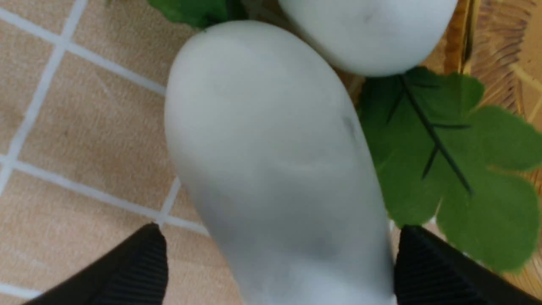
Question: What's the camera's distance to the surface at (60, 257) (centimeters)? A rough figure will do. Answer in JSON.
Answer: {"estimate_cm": 13}

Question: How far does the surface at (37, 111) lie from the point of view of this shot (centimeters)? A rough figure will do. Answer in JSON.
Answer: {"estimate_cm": 12}

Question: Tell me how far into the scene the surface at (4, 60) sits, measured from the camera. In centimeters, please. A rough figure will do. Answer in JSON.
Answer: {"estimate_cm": 12}

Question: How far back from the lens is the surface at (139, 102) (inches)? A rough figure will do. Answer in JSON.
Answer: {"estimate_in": 5}

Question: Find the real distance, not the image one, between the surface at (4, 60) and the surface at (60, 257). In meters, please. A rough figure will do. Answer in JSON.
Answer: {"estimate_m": 0.07}

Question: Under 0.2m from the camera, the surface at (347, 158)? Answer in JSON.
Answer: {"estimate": true}

